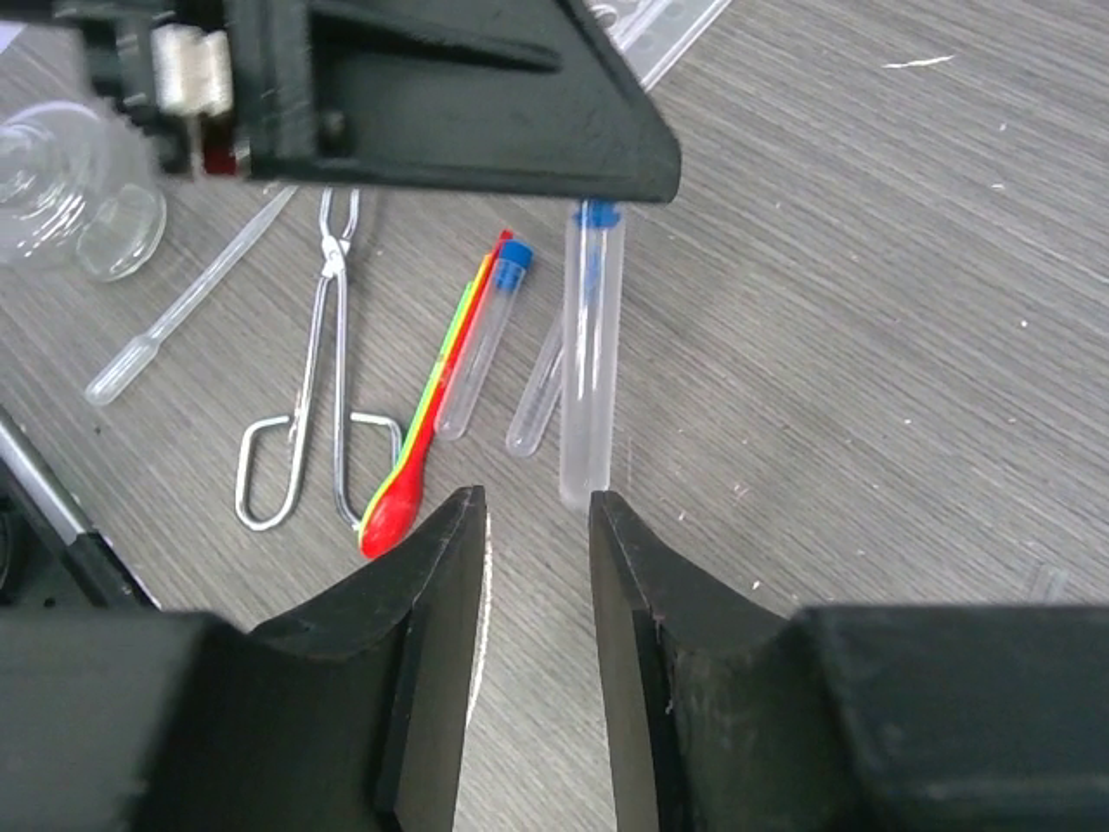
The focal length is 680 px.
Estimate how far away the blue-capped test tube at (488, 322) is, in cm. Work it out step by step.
True size ≈ 8.5 cm
Edges: (445, 437), (520, 241)
Size in pixels = √((520 − 445)² + (437 − 241)²) = 210 px
Distance = focal length × true size / size in pixels = 680 × 8.5 / 210 = 27.5 cm
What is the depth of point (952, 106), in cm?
25.9
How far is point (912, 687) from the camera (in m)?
0.032
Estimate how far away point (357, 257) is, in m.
0.305
